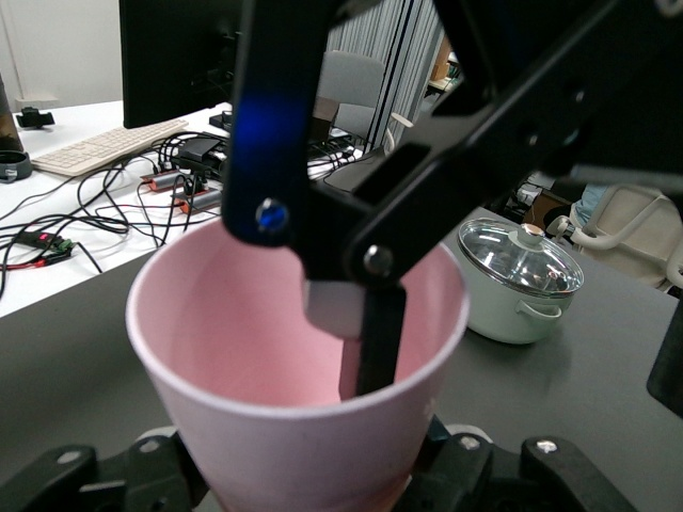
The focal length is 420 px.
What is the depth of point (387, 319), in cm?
9.5
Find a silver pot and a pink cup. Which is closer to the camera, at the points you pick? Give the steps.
Silver pot: at (523, 277), depth ≈ 69.2 cm
Pink cup: at (242, 372), depth ≈ 14.1 cm
Comparison: 14.1 < 69.2
Closer to the camera: pink cup
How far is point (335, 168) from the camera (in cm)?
122.2
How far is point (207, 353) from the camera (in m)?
0.122
